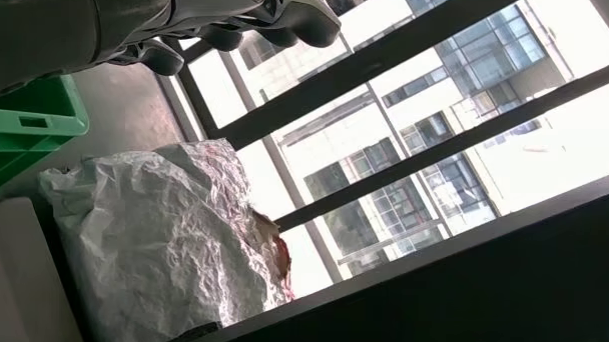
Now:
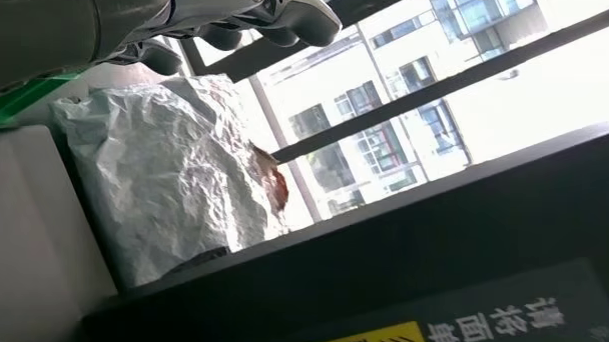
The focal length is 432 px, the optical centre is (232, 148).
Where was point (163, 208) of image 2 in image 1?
[150, 281]
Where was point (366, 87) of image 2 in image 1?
[382, 144]
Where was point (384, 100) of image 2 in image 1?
[402, 156]
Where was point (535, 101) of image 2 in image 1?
[559, 153]
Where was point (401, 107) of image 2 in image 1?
[419, 163]
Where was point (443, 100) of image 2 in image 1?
[462, 155]
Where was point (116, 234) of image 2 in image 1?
[98, 312]
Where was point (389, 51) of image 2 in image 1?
[403, 108]
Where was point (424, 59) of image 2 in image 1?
[439, 114]
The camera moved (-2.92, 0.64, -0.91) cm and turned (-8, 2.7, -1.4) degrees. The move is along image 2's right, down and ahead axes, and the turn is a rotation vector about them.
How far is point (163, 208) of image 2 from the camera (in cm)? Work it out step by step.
In image 1: (150, 281)
Lens distortion: small
With the camera's turn undone = (150, 281) rotated by (8, -2.7, 1.4) degrees = (129, 216)
Disparity in x = 129 - 163 = -34 px
Pixels from centre = 129 - 232 = -103 px
Depth = (focal length · move right - pixels from centre · move ahead) / disparity = (432 · (-2.92) - (-103) · (-0.91)) / (-34) = (-1261.44 - 93.73) / (-34) = -1355.17 / (-34) = 39.9 cm
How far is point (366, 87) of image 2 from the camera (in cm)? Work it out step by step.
In image 1: (382, 144)
Lens distortion: small
With the camera's turn undone = (382, 144) rotated by (8, -2.7, 1.4) degrees = (362, 87)
Disparity in x = 362 - 366 = -4 px, too small to triangulate
Depth by eye ≈ 267.7 cm
